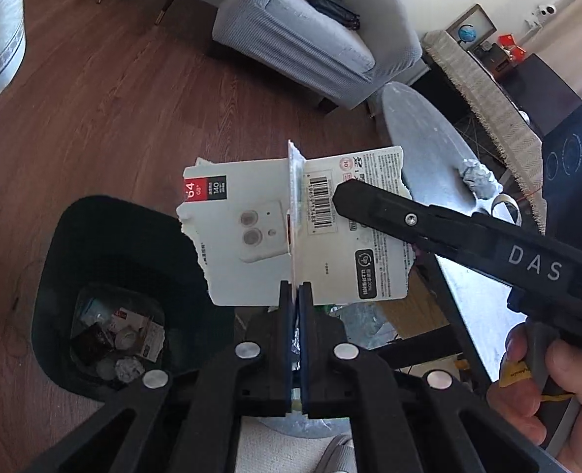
If you measured straight from the black bin located at 66,262 to pixel 533,238 with a ruler, what would you get, in inches? Just the number. Answer: 17.3
How much more remote from the camera is the black bin located at 66,262 than the white card package located at 298,233, in inches? Just the number. Answer: 6.7
I want the one farther from the camera, pixel 323,124 or the floor located at 111,124. Answer: pixel 323,124
Between the white card package located at 298,233 and the floor located at 111,124, how far is it, in inches? Just the number. Answer: 28.7
From the viewpoint of this shot, is pixel 220,219 under 3 inches away? Answer: Nope.
Judging from the image, how far is pixel 239,49 from pixel 150,68, in inches? Just the number. Answer: 12.8
